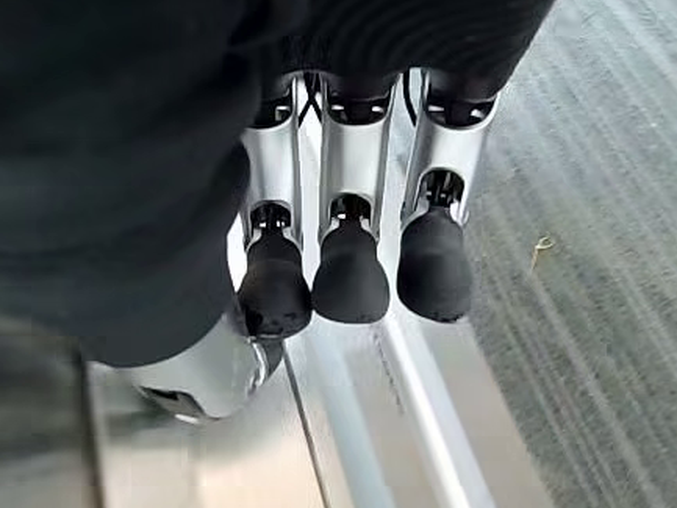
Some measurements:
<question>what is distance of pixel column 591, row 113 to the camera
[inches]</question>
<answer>23.0 in</answer>
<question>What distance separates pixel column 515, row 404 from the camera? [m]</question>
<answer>0.542 m</answer>
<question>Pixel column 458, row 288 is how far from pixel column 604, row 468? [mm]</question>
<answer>489 mm</answer>
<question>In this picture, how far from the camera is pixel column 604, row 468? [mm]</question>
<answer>495 mm</answer>
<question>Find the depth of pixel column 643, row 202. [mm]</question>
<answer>540 mm</answer>
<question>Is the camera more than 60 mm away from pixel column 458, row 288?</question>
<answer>Yes</answer>
